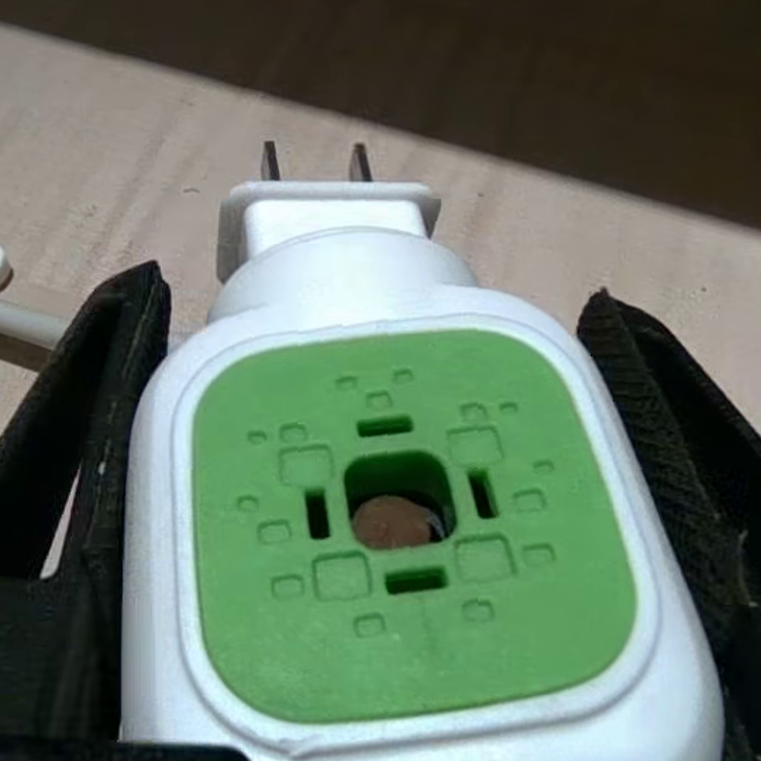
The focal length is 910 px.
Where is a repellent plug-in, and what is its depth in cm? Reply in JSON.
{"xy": [457, 678], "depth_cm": 6.6}
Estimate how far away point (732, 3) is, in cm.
25.1
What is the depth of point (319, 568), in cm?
7.2
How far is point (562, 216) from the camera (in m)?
0.207
